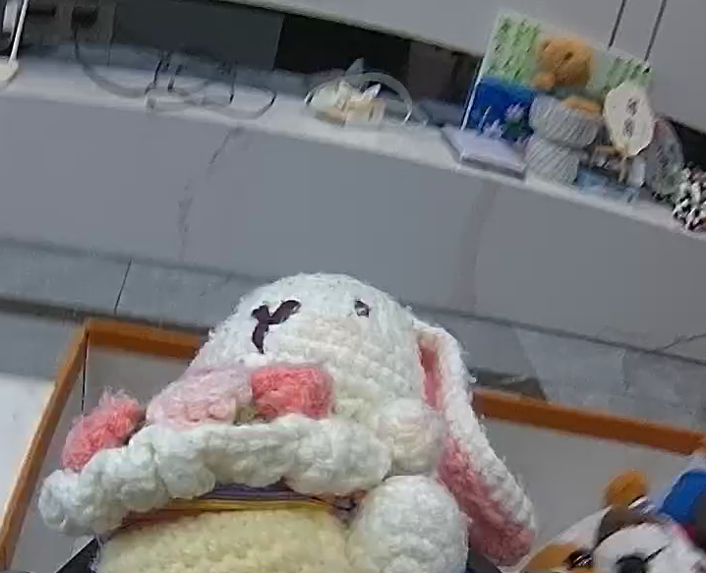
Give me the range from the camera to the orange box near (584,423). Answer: 31.4 centimeters
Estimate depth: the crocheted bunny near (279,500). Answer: 10.8 centimeters
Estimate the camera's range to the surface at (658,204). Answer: 157.1 centimeters
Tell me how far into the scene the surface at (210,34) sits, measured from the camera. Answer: 146.7 centimeters
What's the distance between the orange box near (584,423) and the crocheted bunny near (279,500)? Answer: 23.8 centimeters
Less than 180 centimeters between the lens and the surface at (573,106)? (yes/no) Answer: yes
